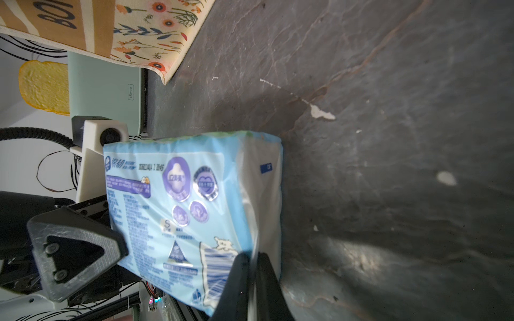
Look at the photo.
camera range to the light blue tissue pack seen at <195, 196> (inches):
4
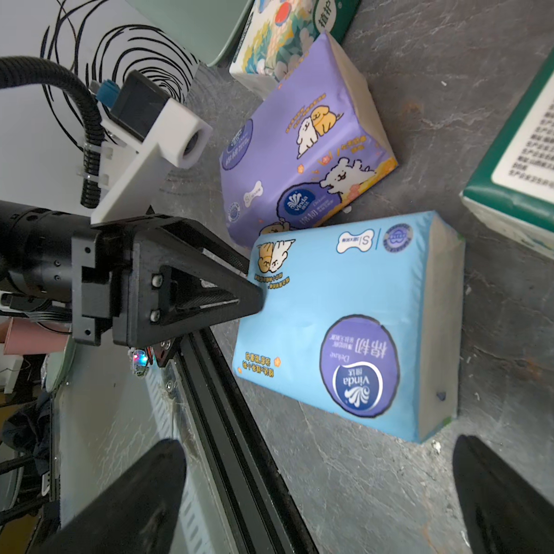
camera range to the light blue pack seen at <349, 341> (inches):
6
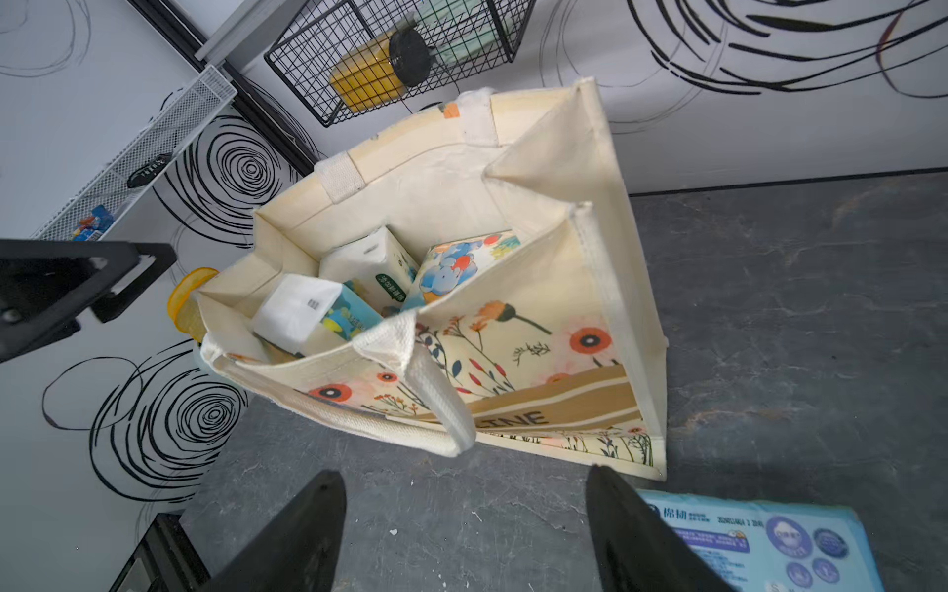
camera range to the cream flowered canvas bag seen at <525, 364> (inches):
8
